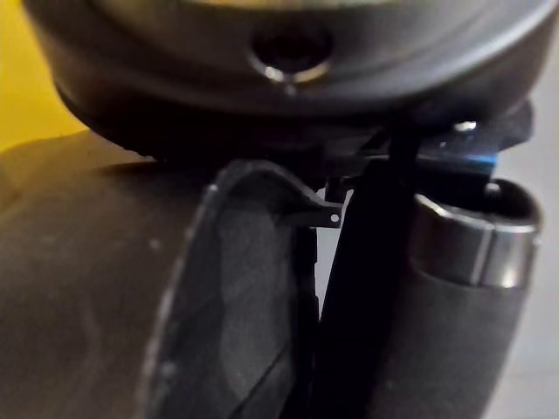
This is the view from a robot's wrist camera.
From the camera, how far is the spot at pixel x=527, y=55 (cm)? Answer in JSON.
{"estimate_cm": 4.4}

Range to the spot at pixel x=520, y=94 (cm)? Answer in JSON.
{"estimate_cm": 4.9}

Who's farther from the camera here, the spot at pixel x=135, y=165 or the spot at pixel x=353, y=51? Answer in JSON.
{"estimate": "spot at pixel x=135, y=165"}

